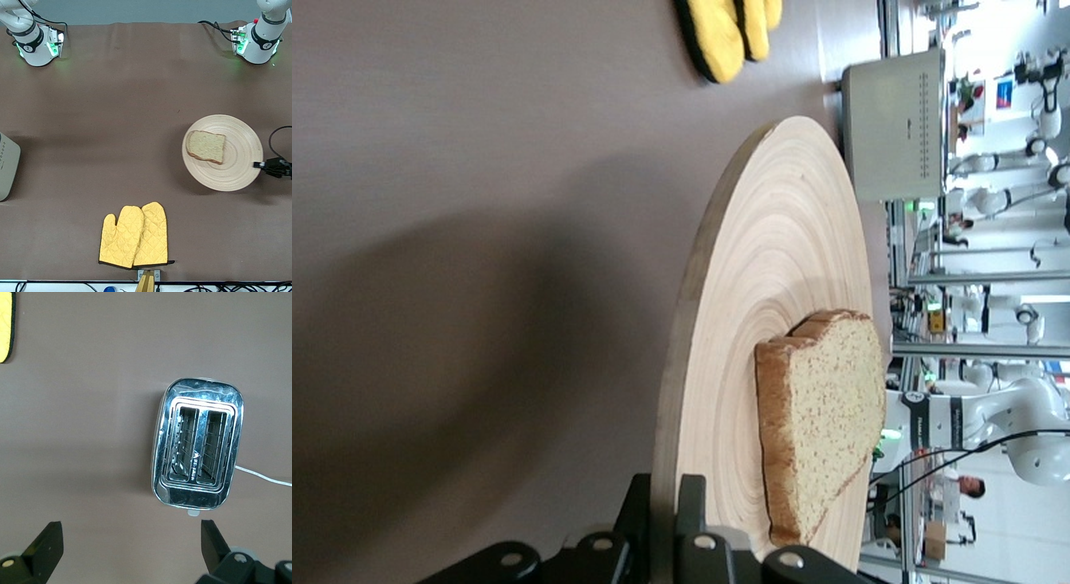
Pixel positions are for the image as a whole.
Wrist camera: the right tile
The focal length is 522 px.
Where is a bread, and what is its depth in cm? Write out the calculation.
Location: (821, 415)
Edges: (815, 314), (829, 511)
Size in the image = √((829 - 815)² + (511 - 314)²) = 197 px
Actual size ≈ 11.6 cm
Distance = focal length × actual size / size in the image = 522 × 11.6 / 197 = 30.7 cm
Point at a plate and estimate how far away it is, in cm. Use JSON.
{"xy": [762, 309], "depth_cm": 25.7}
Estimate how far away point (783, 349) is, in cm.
25.6
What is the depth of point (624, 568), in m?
0.112
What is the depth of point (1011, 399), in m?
1.031
